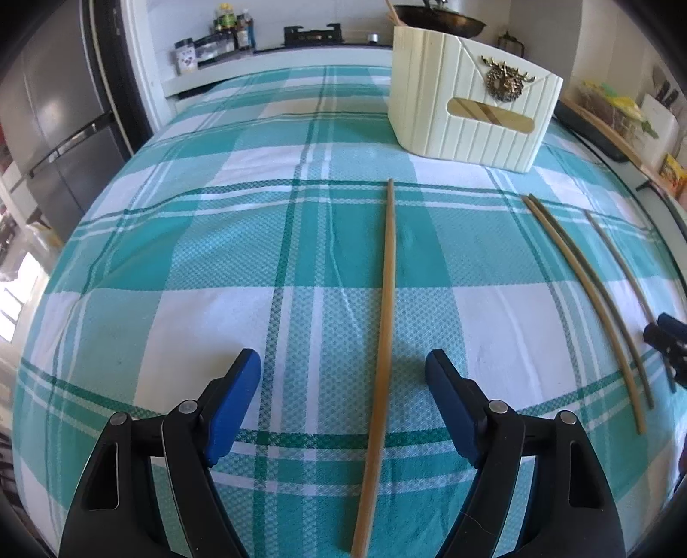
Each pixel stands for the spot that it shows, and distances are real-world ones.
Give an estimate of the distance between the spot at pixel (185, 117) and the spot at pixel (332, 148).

0.332 meters.

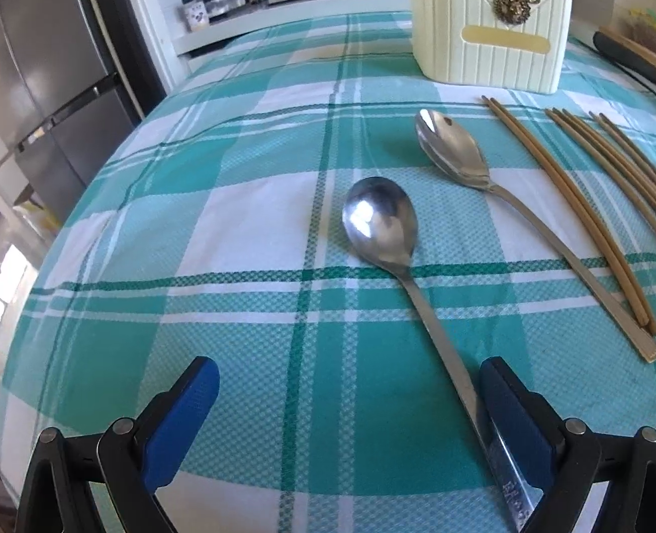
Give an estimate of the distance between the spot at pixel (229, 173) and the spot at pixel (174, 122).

0.173 meters.

